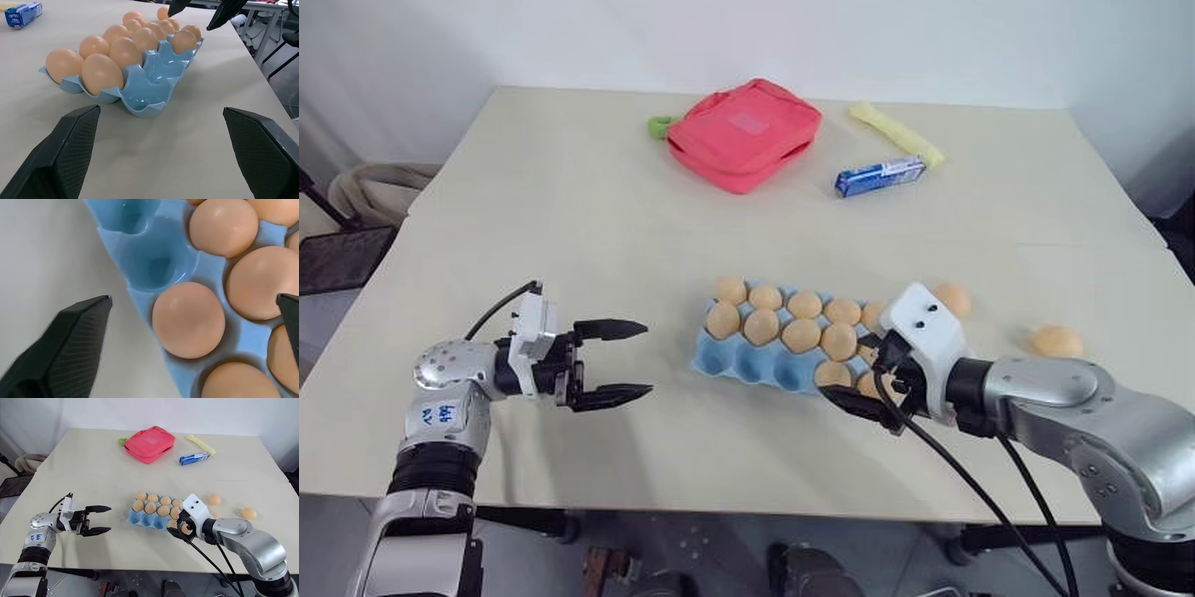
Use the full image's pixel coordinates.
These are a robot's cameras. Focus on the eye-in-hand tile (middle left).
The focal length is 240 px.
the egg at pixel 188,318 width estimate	3.4 centimetres
